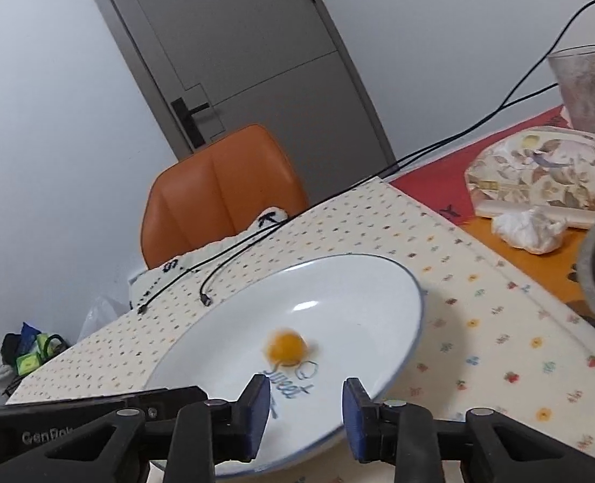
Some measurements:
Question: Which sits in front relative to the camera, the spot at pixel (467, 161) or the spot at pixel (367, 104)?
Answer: spot at pixel (467, 161)

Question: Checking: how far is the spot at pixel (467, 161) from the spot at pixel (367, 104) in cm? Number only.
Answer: 133.1

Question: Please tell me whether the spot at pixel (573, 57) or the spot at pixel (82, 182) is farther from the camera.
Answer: spot at pixel (82, 182)

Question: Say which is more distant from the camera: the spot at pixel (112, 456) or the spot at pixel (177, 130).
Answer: spot at pixel (177, 130)

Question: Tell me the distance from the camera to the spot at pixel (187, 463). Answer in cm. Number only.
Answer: 6.4

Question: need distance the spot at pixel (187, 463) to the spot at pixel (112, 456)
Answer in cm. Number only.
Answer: 1.6

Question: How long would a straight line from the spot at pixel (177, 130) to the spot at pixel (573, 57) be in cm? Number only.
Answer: 159.4

